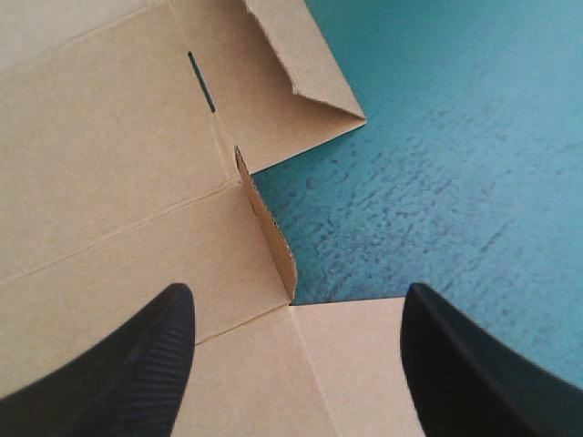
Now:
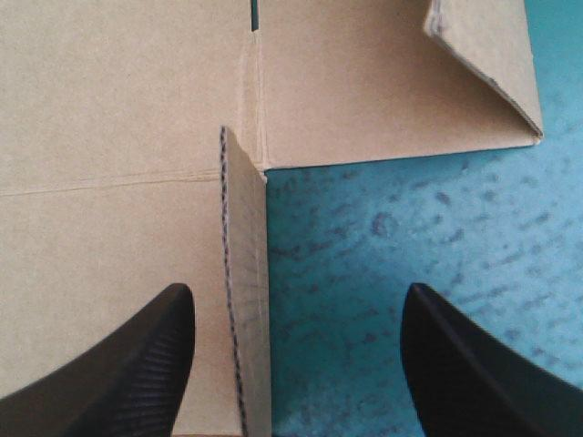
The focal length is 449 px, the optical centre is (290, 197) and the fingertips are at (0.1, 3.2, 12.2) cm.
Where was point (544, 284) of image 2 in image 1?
[390, 183]
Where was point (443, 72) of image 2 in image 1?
[311, 105]
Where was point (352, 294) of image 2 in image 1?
[308, 221]
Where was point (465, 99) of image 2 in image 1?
[326, 114]
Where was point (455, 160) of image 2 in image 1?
[334, 142]
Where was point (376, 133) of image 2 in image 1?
[293, 141]
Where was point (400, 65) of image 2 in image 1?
[291, 108]
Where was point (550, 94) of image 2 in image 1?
[364, 99]
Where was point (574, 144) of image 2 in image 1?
[380, 118]
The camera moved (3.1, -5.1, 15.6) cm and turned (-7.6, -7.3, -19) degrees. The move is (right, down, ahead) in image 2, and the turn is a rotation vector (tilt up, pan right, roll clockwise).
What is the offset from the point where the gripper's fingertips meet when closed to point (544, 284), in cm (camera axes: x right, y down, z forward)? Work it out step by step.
Match in image 1: (390, 183)
Lens distortion: small
Corrected for the turn = (390, 183) rotated by (7.6, 7.3, 19) degrees = (461, 167)
Disparity in y = 167 - 284 = -117 px
Pixels from centre = 167 - 197 = -30 px
Depth = (focal length × move down - pixels from centre × move ahead) / disparity = (449 × (-5.1) - (-30) × 15.6) / (-117) = (-2289.9 - (-468)) / (-117) = -1821.9 / (-117) = 15.6 cm
Right of the camera = (x - centre x) × depth / focal length = (544 - 290) × 15.6 / 449 = 8.8 cm
Down from the camera = (y - centre y) × depth / focal length = (284 - 197) × 15.6 / 449 = 3.0 cm
Offset = (right, down, depth) - fingertips = (8.8, 3.0, 15.6) - (0.1, 3.2, 12.2) = (8.7, -0.2, 3.4) cm
Is that point where the fingertips would close? no
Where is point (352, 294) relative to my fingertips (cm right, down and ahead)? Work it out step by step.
Match in image 1: (308, 221)
Lens distortion: small
Corrected for the turn = (308, 221) rotated by (7.6, 7.3, 19) degrees = (366, 176)
Disparity in y = 176 - 294 = -118 px
Pixels from centre = 176 - 197 = -21 px
Depth = (focal length × move down - pixels from centre × move ahead) / disparity = (449 × (-5.1) - (-21) × 15.6) / (-118) = (-2289.9 - (-327.6)) / (-118) = -1962.3 / (-118) = 16.6 cm
Right of the camera = (x - centre x) × depth / focal length = (352 - 290) × 16.6 / 449 = 2.3 cm
Down from the camera = (y - centre y) × depth / focal length = (294 - 197) × 16.6 / 449 = 3.6 cm
Offset = (right, down, depth) - fingertips = (2.3, 3.6, 16.6) - (0.1, 3.2, 12.2) = (2.2, 0.4, 4.4) cm
Is that point where the fingertips would close? no
